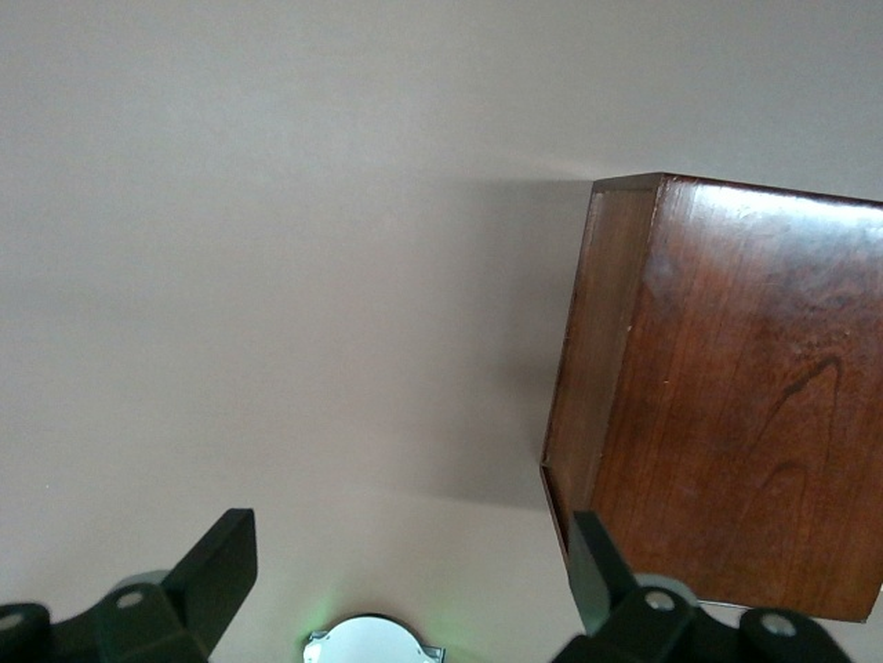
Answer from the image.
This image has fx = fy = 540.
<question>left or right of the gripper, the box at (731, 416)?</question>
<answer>Right</answer>
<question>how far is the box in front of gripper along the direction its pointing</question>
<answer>~250mm</answer>
